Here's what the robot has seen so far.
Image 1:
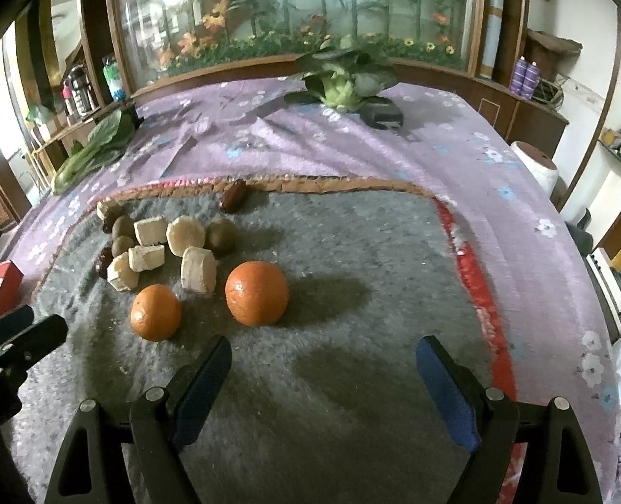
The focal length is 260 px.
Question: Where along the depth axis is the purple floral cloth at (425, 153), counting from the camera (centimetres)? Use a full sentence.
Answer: Seen from the camera, the purple floral cloth at (425, 153) lies at a depth of 26.8 cm.

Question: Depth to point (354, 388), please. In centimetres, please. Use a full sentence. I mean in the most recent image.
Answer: The z-distance from the camera to point (354, 388) is 11.7 cm.

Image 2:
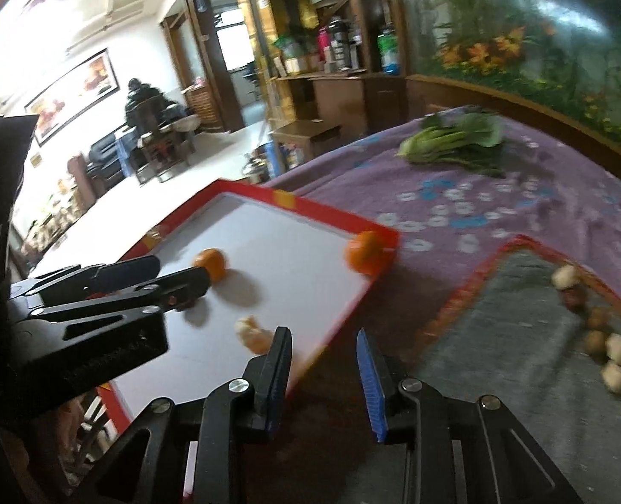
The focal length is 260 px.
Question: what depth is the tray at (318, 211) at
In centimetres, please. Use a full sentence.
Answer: Along the camera's viewing axis, the tray at (318, 211) is 25.9 cm out.

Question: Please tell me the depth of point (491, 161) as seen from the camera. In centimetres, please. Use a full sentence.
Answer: The camera depth at point (491, 161) is 32.9 cm.

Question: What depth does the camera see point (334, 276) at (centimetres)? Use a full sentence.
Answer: Measured from the camera, point (334, 276) is 21.8 cm away.

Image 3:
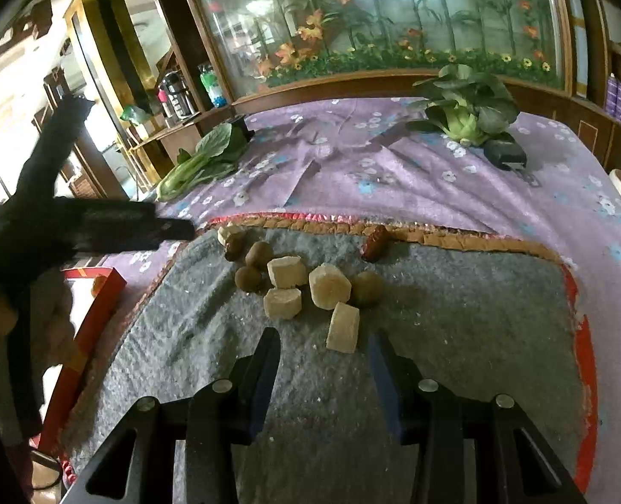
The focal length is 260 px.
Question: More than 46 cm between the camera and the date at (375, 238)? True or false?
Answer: False

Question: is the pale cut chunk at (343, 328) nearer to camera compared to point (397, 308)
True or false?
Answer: True

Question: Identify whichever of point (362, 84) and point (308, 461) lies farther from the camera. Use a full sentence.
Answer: Of the two, point (362, 84) and point (308, 461), the farther is point (362, 84).

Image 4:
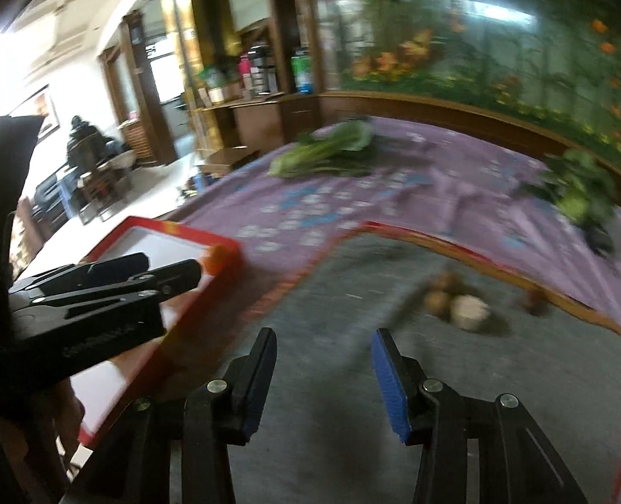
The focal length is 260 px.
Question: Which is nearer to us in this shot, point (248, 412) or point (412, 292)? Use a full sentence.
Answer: When point (248, 412) and point (412, 292) are compared by distance to the camera, the closer is point (248, 412).

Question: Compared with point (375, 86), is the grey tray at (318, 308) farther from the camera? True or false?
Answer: False

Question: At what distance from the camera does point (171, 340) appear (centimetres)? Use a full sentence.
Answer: Relative to the camera, point (171, 340) sits at a depth of 19.7 cm.

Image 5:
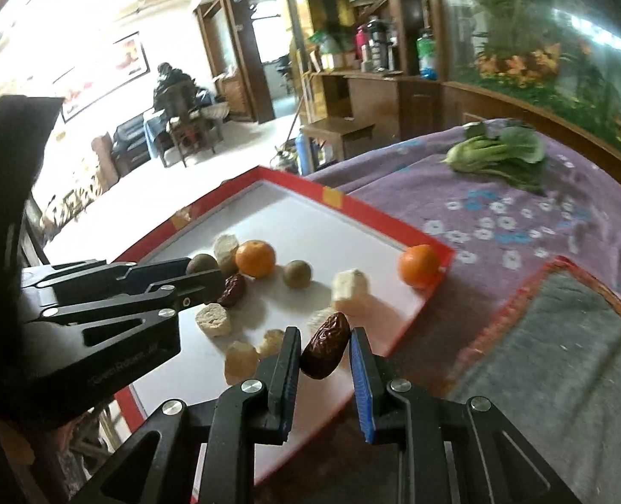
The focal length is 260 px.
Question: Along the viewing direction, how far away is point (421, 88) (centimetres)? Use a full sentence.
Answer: The camera sees point (421, 88) at a depth of 115.2 cm.

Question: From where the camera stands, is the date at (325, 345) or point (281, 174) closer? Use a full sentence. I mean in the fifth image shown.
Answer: Comparing the date at (325, 345) with point (281, 174), the nearer to the camera is the date at (325, 345).

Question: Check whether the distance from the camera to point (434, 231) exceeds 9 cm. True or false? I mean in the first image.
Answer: True

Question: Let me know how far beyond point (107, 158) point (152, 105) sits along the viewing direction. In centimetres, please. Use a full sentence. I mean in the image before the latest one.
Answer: The front-to-back separation from point (107, 158) back to point (152, 105) is 46.3 cm.

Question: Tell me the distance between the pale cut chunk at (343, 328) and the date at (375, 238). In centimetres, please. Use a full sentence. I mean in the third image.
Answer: The 3D distance between the pale cut chunk at (343, 328) and the date at (375, 238) comes to 8.5 cm.

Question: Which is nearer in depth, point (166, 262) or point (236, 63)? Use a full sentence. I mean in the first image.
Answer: Between point (166, 262) and point (236, 63), the one that comes first in depth is point (166, 262).

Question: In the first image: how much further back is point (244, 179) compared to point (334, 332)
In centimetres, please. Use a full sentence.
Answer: Depth-wise, point (244, 179) exceeds point (334, 332) by 8.6 cm.

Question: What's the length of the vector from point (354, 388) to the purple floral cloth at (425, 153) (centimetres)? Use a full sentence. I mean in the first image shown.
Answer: The 3D distance between point (354, 388) and the purple floral cloth at (425, 153) comes to 26.0 cm.

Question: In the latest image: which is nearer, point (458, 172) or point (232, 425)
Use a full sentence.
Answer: Depth-wise, of point (458, 172) and point (232, 425), the nearer is point (232, 425).

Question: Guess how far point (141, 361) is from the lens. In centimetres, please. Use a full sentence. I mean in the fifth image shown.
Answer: Point (141, 361) has a depth from the camera of 7.2 cm.

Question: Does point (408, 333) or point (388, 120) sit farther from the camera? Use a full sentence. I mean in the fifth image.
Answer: Between point (408, 333) and point (388, 120), the more distant from the lens is point (388, 120).

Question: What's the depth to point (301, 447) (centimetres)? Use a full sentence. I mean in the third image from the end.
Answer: In camera coordinates, point (301, 447) has a depth of 12.1 cm.

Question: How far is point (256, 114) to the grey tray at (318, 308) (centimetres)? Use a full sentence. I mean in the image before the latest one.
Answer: As the crow flies, point (256, 114) to the grey tray at (318, 308) is 161.8 cm.

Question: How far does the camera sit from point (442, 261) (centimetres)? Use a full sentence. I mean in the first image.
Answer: Relative to the camera, point (442, 261) sits at a depth of 16.2 cm.

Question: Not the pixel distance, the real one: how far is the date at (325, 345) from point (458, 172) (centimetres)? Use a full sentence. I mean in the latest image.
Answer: The Euclidean distance from the date at (325, 345) to point (458, 172) measures 33.7 cm.

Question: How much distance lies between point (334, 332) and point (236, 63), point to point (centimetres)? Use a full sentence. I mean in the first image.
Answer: Point (334, 332) and point (236, 63) are 133.5 cm apart.

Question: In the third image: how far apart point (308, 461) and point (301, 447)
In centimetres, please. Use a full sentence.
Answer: From point (308, 461) to point (301, 447) it is 1.0 cm.

